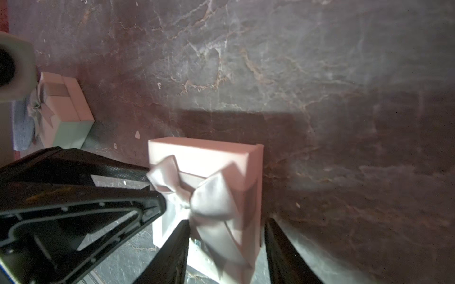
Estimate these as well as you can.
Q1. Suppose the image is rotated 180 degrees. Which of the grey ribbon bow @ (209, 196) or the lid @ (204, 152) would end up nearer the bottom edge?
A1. the lid

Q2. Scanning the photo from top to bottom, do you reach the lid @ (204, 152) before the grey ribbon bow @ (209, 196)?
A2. yes

